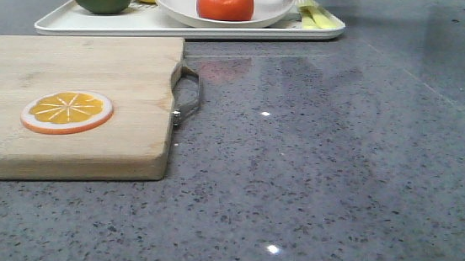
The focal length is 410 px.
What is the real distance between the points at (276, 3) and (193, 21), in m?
0.144
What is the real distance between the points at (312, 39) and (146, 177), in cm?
32.0
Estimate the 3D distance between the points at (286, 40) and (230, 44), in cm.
6.5
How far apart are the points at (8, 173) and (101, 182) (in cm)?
5.1
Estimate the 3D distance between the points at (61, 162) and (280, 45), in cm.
32.3
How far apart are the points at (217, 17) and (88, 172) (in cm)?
30.1
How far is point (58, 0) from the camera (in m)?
0.750
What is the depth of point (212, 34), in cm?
48.1
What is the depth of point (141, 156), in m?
0.228
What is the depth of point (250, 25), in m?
0.487
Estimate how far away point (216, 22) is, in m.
0.484
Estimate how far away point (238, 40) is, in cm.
48.3
